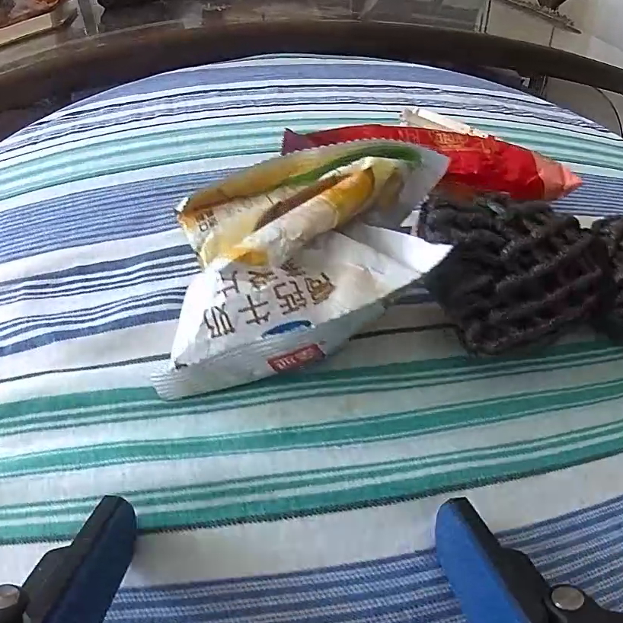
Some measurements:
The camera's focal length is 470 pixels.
### Trimming the image upward from its lower edge, which of the red wrapper at (487, 164) or the white snack wrapper at (250, 322) is the last to be trimmed off?
the red wrapper

### Would the red wrapper at (487, 164) have to move rightward in the picture to reach its centre?
no

### Suppose the red wrapper at (487, 164) leans over sideways onto the white snack wrapper at (250, 322). Which side of the red wrapper at (487, 164) should be propped, right or left, camera's view?
left

